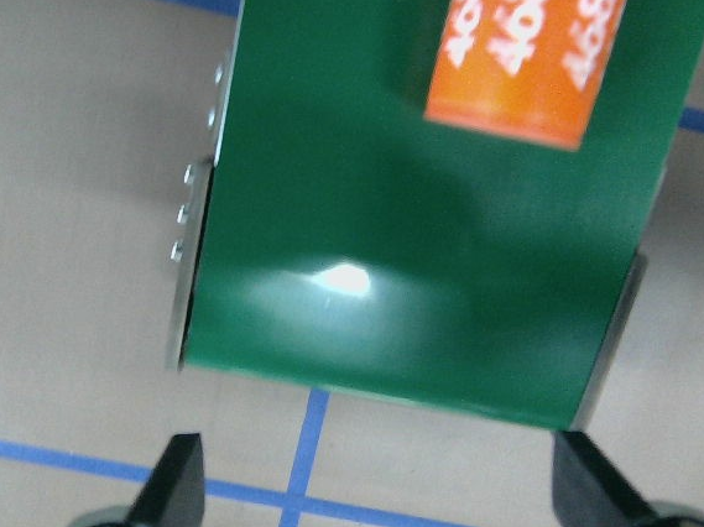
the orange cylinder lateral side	Right
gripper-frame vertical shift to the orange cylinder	Up: 12 centimetres
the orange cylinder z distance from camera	16 centimetres
